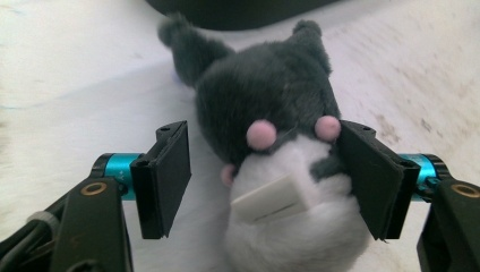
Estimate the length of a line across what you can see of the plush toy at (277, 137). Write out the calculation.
Actual size ≈ 4.7 cm
Edge pixels: (217, 154), (337, 122)
Size in pixels = √((337 - 217)² + (154 - 122)²) = 124 px
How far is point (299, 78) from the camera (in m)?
0.089
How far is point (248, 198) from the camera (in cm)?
7.9
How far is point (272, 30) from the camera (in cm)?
19.8
